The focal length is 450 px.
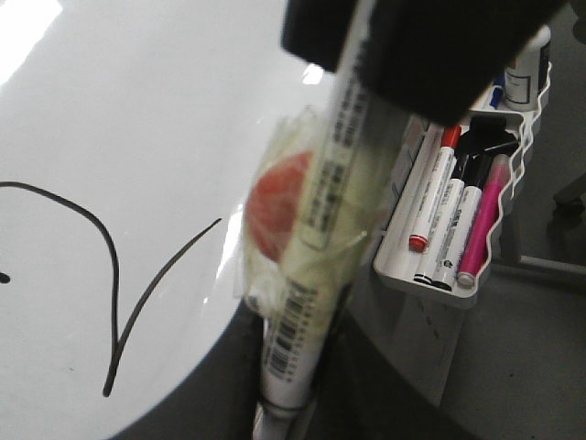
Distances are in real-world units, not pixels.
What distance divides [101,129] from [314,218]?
7.02 inches

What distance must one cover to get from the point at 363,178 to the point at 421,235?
34.6 centimetres

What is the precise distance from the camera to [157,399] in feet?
0.658

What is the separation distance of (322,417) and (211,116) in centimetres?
18.3

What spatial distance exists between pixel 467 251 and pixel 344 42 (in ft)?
1.107

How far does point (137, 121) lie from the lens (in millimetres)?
231

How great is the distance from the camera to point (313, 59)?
0.079 m

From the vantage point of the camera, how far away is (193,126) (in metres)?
0.241

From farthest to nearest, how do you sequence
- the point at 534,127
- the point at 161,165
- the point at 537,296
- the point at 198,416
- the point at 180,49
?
the point at 537,296 → the point at 534,127 → the point at 180,49 → the point at 161,165 → the point at 198,416

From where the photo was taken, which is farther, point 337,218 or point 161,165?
point 161,165

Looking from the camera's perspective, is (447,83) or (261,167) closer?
(447,83)

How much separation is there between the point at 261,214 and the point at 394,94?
0.137 ft

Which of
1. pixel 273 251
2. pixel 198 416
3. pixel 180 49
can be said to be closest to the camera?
pixel 198 416

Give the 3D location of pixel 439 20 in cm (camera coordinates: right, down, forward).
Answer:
(2.0, -2.5, 6.2)

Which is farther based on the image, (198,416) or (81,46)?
(81,46)

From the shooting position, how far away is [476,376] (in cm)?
99.0

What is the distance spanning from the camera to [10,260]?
19.6 centimetres

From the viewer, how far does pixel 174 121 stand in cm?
23.8

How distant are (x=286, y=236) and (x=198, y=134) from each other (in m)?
0.165

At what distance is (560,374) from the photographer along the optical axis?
36.93 inches

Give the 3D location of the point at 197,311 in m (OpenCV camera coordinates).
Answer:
(-0.046, 0.052, 0.216)

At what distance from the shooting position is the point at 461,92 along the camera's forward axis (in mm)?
68

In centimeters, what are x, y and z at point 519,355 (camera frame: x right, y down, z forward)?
(48.8, 33.1, 98.5)
